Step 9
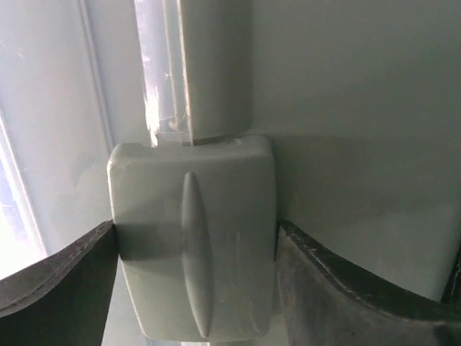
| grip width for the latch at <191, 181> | 54 mm |
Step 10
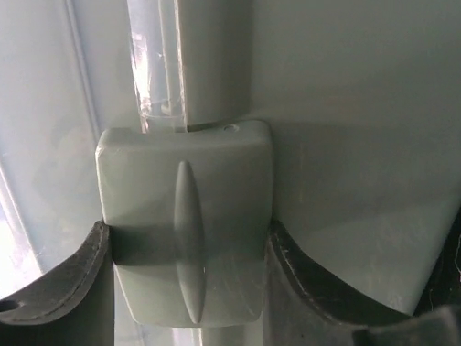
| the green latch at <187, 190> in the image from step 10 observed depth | 118 mm |
